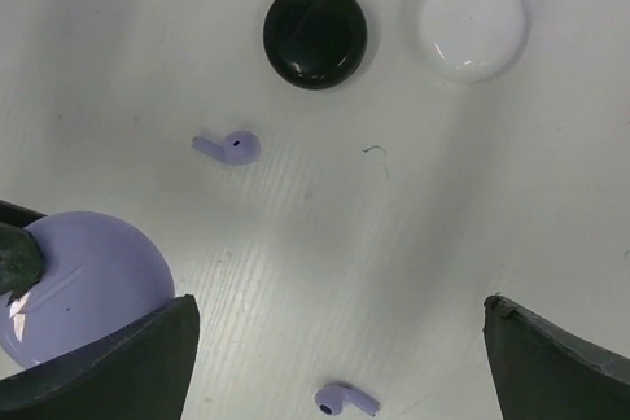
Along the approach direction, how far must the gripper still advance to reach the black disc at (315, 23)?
approximately 14.2cm
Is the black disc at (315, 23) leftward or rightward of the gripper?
left
